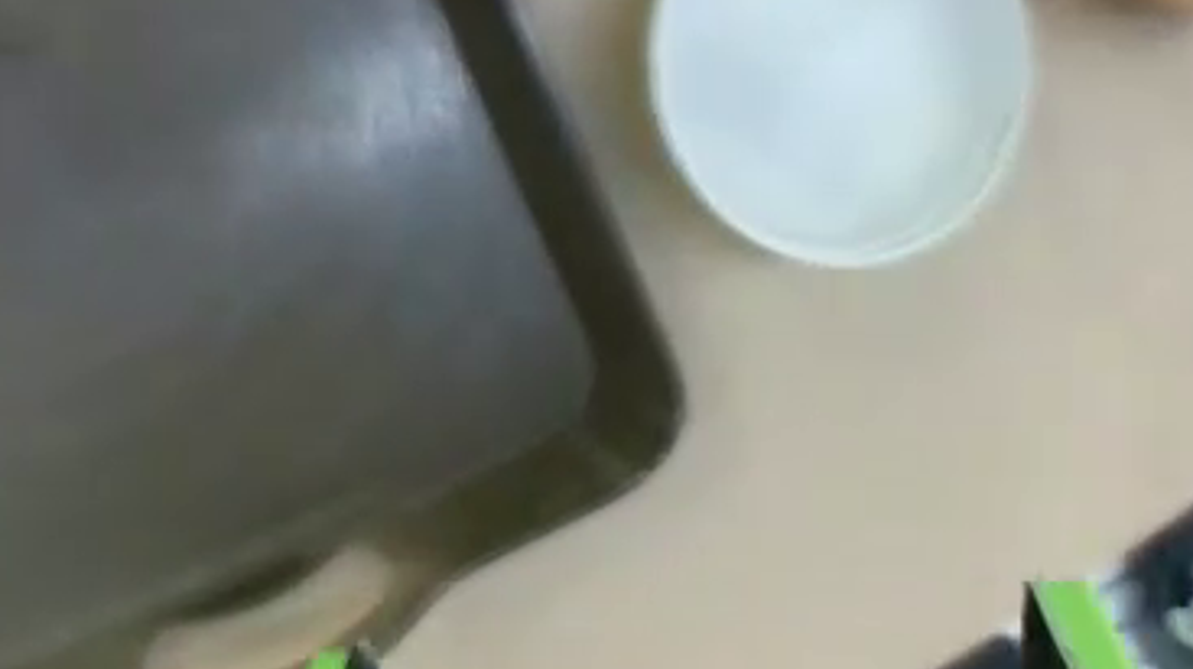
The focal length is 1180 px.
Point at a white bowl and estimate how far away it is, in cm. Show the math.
Location: (840, 43)
Endpoints: (651, 63), (1028, 63)
Size in the image = 1028 − 651 = 377 px
True size ≈ 10.9 cm
Distance = focal length × true size / size in the image = 1180 × 10.9 / 377 = 34.1 cm
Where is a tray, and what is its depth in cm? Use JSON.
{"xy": [125, 280], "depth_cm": 30.9}
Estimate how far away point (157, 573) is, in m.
0.320
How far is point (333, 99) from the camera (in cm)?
31.8
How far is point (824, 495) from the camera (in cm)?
37.3
